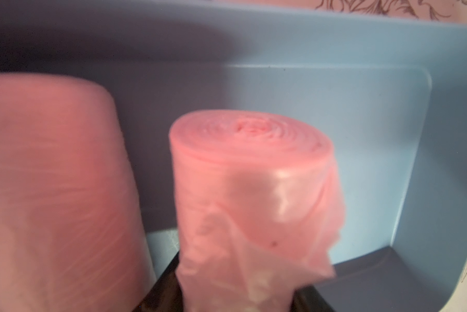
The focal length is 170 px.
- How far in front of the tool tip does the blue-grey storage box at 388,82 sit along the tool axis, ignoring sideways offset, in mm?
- 59 mm or so.
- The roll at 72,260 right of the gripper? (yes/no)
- no
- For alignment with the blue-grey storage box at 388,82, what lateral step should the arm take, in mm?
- Roughly 101 mm right.
